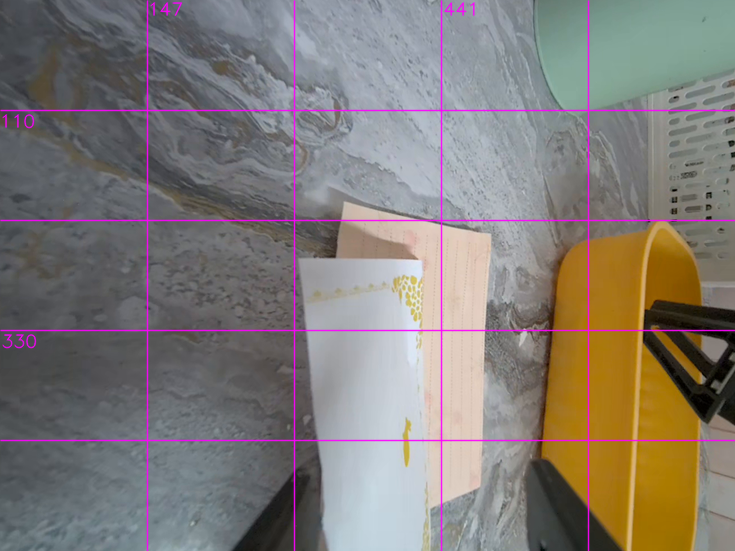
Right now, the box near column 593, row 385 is 183 millimetres from the gripper tips.
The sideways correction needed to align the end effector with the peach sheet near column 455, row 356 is 18 millimetres to the right.
